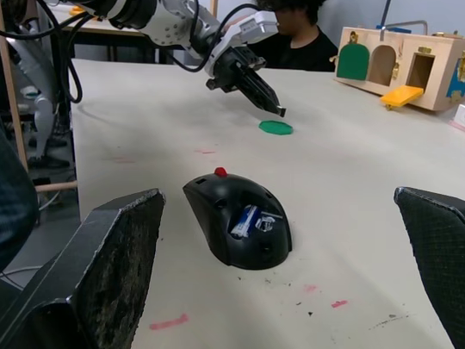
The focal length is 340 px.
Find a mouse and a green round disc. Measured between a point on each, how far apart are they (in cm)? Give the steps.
Mouse: pixel (243, 221), depth ~ 23.5 cm
Green round disc: pixel (274, 127), depth ~ 47.0 cm
Gap in the image plane ~ 10.8 cm
Depth gap = 47.0 - 23.5 = 23.5 cm
Total distance = sqrt(gap in the image plane**2 + depth gap**2) = sqrt(10.8**2 + 23.5**2) = 25.9 cm
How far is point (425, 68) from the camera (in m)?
0.67
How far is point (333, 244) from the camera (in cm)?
25.2
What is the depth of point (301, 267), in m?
0.23
